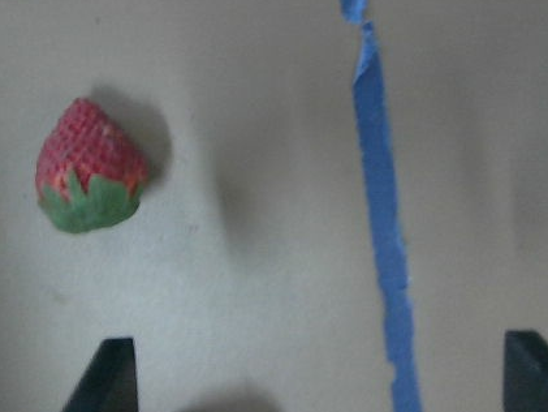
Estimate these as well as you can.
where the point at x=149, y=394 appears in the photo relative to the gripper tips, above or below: below
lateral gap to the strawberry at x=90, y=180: left 6.2 centimeters
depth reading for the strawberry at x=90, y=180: 16.7 centimeters
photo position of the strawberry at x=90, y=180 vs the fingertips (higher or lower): higher
